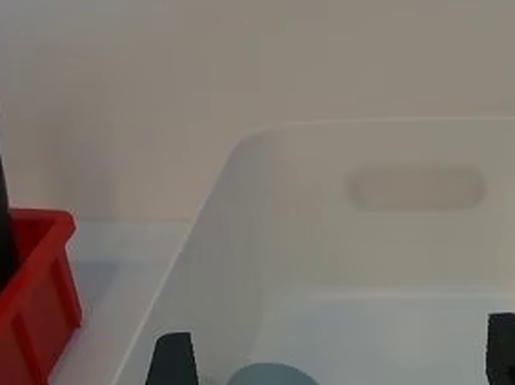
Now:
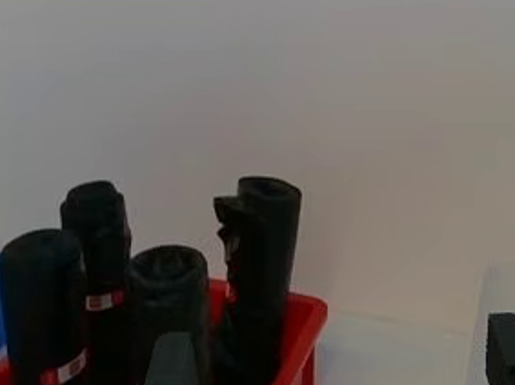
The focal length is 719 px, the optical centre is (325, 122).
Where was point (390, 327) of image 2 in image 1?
[185, 227]
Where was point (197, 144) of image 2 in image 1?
out of view
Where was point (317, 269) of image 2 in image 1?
[94, 177]
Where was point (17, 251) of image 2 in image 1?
out of view
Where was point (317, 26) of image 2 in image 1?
out of view
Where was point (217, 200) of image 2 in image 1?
out of view
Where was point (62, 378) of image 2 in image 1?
out of view
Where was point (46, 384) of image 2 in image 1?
out of view
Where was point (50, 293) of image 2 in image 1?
out of view
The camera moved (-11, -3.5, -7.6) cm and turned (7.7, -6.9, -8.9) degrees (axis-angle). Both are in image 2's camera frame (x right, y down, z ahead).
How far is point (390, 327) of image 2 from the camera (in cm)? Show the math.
Match in image 1: (185, 227)
Lens distortion: small
With the camera's turn undone = (185, 227) rotated by (-7.7, 6.9, 8.9) degrees = (248, 308)
Parallax in x = 248 - 390 = -142 px
Pixels from centre = 248 - 325 = -77 px
Depth = (focal length * move right - pixels from centre * move ahead) / parallax = (719 * (-11) - (-77) * (-7.6)) / (-142) = (-7909 - 585.2) / (-142) = -8494.2 / (-142) = 59.8 cm
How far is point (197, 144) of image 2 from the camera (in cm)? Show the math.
Match in image 1: out of view, so can't triangulate
Estimated depth ~ 61.0 cm
